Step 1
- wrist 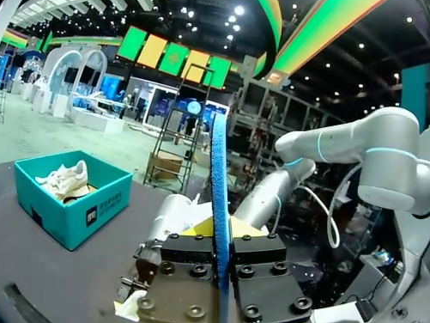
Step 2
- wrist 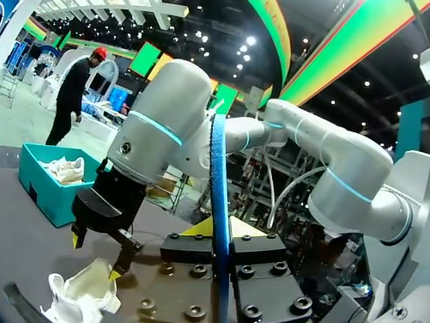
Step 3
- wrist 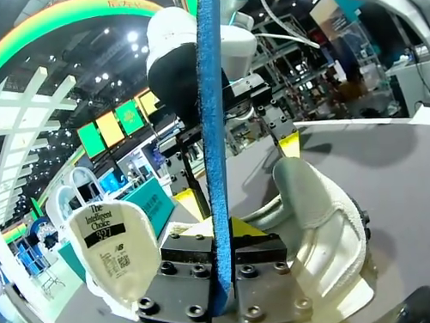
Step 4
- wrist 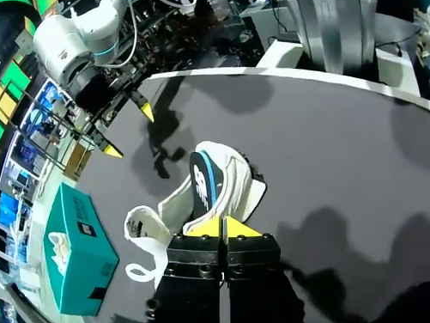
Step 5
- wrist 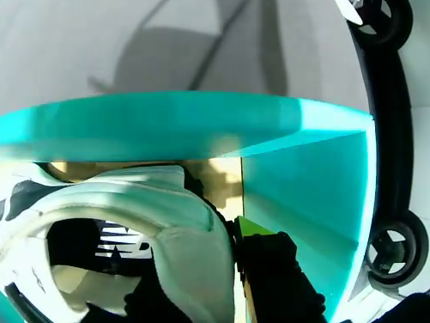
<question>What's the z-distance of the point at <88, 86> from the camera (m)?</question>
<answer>~0.14 m.</answer>
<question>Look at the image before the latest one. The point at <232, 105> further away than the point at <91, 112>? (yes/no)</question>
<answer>Yes.</answer>
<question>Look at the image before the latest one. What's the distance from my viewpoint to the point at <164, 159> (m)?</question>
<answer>~0.46 m.</answer>
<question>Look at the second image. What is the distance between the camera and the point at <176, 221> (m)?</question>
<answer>~0.92 m.</answer>
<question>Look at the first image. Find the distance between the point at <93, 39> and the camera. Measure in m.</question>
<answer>~5.29 m.</answer>
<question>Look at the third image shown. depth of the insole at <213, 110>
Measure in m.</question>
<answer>~0.07 m.</answer>
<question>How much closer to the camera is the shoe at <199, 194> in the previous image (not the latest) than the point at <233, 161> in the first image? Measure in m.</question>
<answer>2.00 m.</answer>
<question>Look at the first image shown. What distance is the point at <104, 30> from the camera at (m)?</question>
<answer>~5.41 m.</answer>
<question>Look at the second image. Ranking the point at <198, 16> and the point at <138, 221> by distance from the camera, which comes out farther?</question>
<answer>The point at <198, 16>.</answer>
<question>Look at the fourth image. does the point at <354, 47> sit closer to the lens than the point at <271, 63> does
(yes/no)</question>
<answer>Yes.</answer>
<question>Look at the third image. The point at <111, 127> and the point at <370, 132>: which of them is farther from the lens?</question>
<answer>The point at <111, 127>.</answer>
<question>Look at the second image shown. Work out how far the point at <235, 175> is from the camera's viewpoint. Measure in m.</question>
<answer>~2.36 m.</answer>
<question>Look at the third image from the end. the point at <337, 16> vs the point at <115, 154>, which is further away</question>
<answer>The point at <115, 154>.</answer>
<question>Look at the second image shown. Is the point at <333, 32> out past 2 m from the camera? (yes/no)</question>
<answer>Yes.</answer>
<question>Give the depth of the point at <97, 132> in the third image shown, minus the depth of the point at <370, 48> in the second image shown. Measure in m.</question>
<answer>3.57 m.</answer>
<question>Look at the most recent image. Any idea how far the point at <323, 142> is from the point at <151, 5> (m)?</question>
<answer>~0.24 m.</answer>
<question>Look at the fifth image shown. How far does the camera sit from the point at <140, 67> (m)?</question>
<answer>~0.16 m.</answer>
